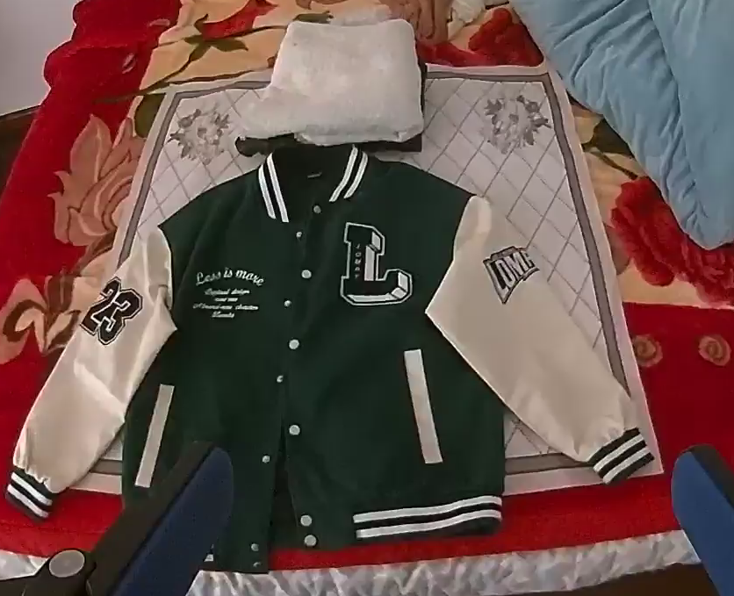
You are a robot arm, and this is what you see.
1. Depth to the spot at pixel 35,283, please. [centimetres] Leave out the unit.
87.4
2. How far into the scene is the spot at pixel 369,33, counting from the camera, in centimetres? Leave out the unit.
90.3
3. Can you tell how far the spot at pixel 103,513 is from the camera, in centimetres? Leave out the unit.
67.6
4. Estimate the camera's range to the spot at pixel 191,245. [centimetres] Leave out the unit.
87.0
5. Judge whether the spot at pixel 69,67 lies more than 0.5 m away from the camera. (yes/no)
yes
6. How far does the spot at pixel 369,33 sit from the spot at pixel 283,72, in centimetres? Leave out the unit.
17.0
